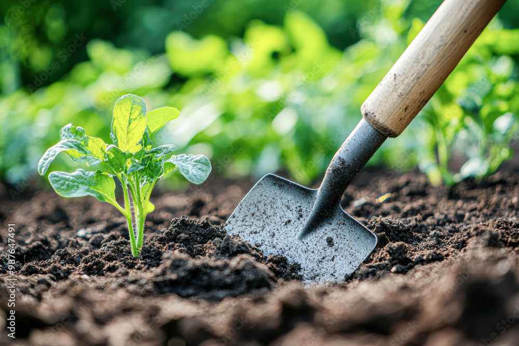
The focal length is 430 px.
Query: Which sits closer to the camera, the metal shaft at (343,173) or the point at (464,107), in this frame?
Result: the metal shaft at (343,173)
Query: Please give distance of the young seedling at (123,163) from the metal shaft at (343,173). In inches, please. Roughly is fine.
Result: 7 inches
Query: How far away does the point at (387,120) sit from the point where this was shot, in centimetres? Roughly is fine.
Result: 33 centimetres
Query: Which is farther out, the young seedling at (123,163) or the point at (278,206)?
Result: the point at (278,206)
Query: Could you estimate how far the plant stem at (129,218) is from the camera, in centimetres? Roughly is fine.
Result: 33 centimetres
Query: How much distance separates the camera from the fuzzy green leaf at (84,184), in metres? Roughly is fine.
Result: 0.31 metres
